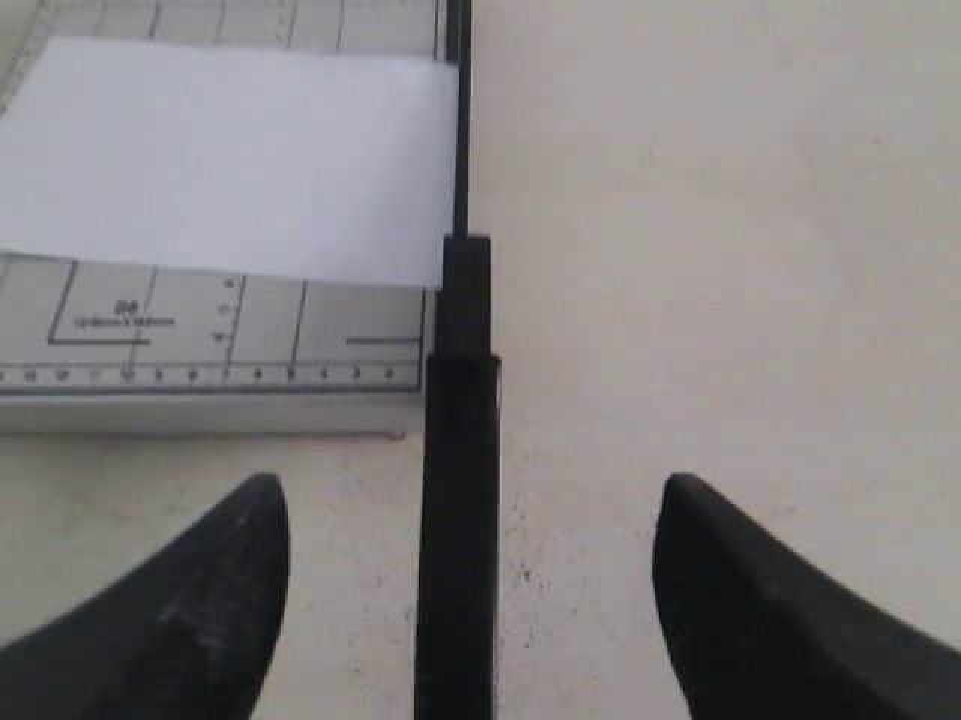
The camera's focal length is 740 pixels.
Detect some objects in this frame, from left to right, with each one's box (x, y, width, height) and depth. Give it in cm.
- white paper sheet: [0, 39, 456, 247]; 27.4 cm
- paper cutter: [0, 0, 447, 435]; 23.6 cm

